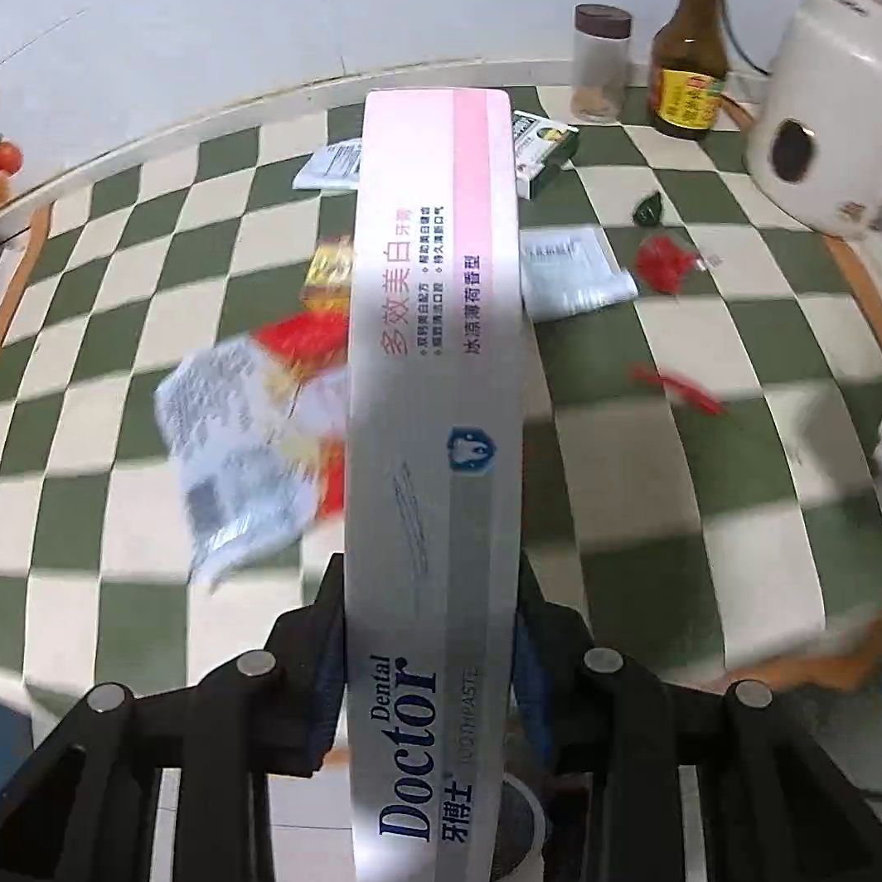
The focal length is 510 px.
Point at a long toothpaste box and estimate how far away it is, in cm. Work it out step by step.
Position in the image: (435, 402)
Opposite edges: (345, 491), (522, 501)
Size in the image = sqrt((522 - 345)^2 + (501 - 491)^2) = 177 px
True size: about 3.5 cm
Depth = focal length * true size / size in the image = 510 * 3.5 / 177 = 10.1 cm
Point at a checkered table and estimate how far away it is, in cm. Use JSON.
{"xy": [712, 469], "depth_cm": 26.9}
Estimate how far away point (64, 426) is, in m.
0.332
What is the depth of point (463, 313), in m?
0.097
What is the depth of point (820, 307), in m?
0.307
